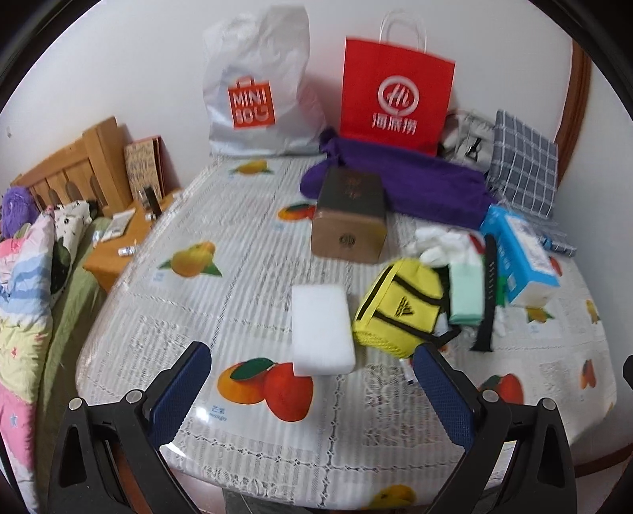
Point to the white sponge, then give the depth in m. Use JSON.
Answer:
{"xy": [323, 330], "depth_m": 0.194}

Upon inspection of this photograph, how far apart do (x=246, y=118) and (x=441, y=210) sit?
0.376 m

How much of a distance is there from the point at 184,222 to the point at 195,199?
6.2 centimetres

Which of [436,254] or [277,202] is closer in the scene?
[436,254]

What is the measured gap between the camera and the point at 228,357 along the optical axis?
20.0 cm

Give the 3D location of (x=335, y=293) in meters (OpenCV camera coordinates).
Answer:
(0.017, 0.033, 0.218)

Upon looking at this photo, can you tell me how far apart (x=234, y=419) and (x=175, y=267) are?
0.194 meters

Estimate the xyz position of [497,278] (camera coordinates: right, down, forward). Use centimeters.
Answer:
(20.2, 2.0, 21.9)

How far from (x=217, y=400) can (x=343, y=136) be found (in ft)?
1.725

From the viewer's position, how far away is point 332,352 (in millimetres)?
182

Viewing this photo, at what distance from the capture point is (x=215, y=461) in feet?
0.436

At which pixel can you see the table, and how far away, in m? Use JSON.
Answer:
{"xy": [245, 431], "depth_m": 0.156}

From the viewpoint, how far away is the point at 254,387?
0.184 m

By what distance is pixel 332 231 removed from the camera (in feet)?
0.862

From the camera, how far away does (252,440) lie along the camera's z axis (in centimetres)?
15.1

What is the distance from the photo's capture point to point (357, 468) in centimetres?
13.8

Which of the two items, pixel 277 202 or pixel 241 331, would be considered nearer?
pixel 241 331

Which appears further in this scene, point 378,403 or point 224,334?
point 224,334

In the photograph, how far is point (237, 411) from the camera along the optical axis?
0.167 metres
